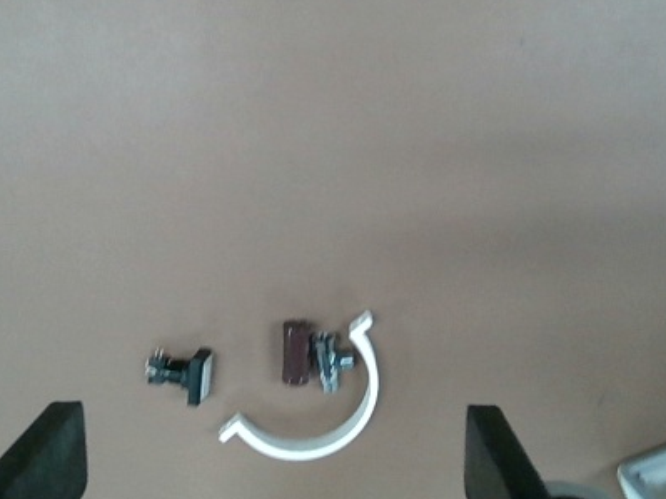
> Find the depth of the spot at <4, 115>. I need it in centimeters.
roughly 60.7 cm
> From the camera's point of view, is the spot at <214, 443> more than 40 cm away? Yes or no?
yes
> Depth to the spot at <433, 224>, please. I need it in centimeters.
roughly 65.1 cm
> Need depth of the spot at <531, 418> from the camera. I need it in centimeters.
roughly 70.9 cm
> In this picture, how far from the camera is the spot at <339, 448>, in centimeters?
roughly 70.7 cm
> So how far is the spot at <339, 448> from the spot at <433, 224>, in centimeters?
roughly 26.0 cm
